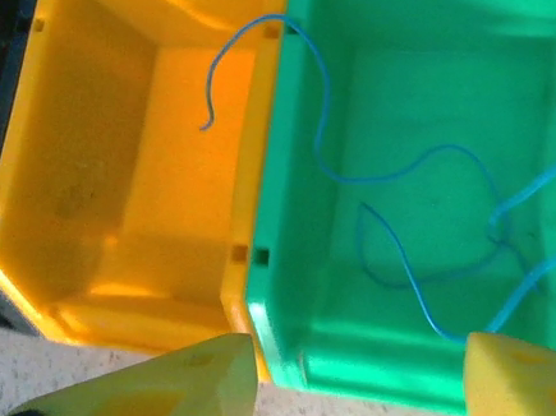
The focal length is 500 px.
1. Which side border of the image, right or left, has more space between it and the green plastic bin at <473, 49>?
left
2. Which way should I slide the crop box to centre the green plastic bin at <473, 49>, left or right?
right
